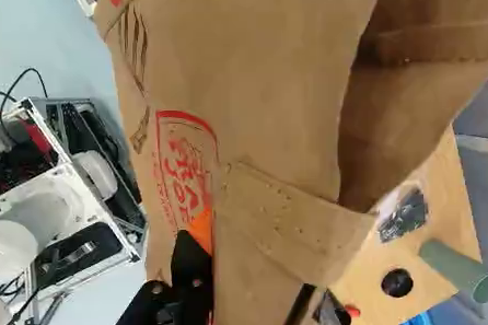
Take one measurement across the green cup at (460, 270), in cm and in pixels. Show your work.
Actual size ≈ 7.9 cm
Opposite edges: (453, 284), (467, 257)
Apparent size = √((467 - 453)² + (284 - 257)²) = 30 px
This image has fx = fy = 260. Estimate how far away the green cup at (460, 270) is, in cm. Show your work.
Distance from the camera = focal length × actual size / apparent size = 260 × 7.9 / 30 = 68.5 cm
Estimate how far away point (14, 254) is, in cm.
51.2
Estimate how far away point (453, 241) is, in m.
0.758
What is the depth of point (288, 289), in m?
0.085
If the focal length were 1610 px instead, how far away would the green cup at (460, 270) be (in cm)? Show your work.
Distance from the camera = focal length × actual size / apparent size = 1610 × 7.9 / 30 = 424.0 cm
